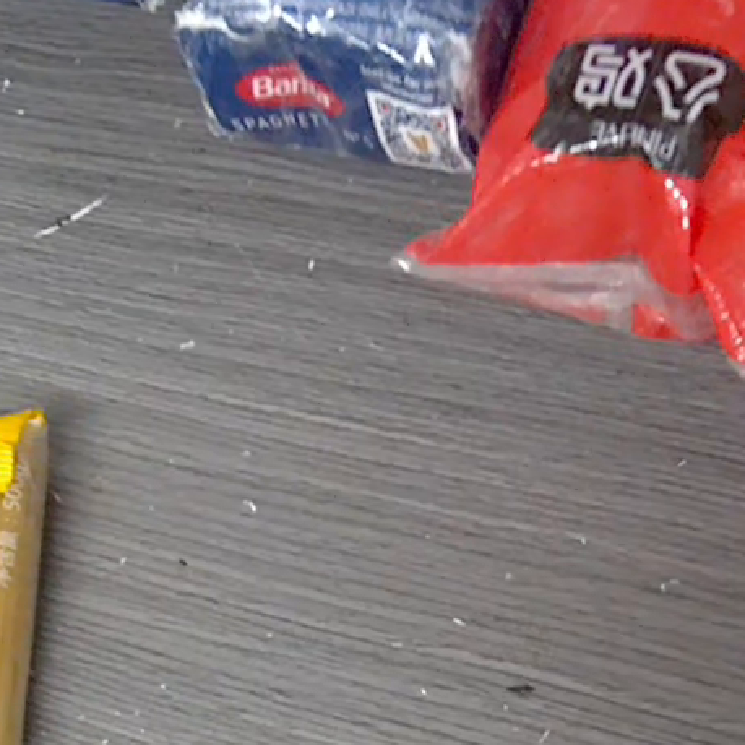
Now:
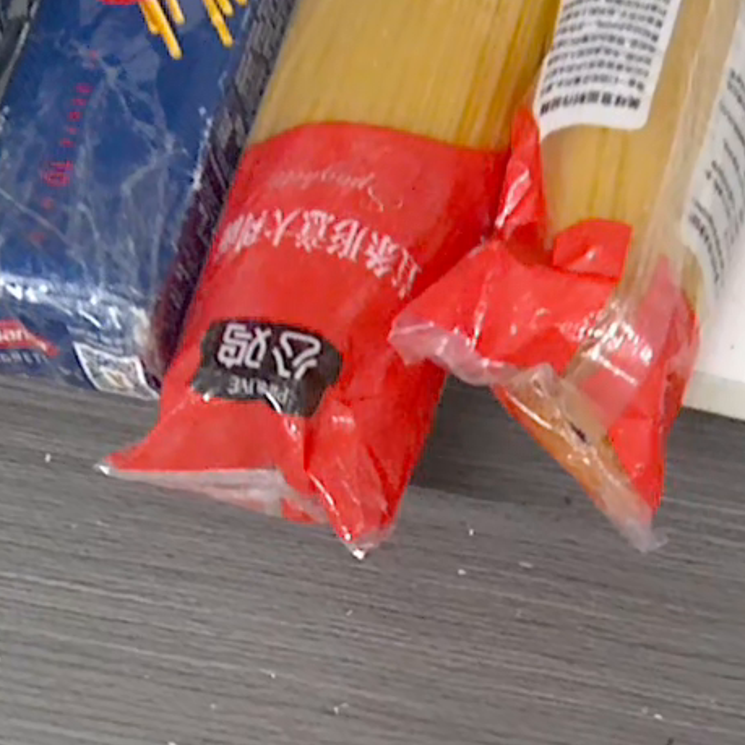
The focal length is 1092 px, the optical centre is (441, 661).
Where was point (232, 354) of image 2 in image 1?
[594, 90]
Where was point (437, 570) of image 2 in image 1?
out of view
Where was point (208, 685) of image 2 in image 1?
[502, 550]
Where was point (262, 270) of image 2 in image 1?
out of view
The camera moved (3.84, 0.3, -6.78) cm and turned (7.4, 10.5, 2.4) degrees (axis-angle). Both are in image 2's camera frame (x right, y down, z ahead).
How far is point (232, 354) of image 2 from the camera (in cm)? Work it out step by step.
In image 1: (594, 90)
Lens distortion: small, but non-square pixels can throw off triangulation
Depth ≈ 26.7 cm
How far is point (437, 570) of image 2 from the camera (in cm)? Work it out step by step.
In image 1: out of view, so can't triangulate
Depth ≈ 36.5 cm
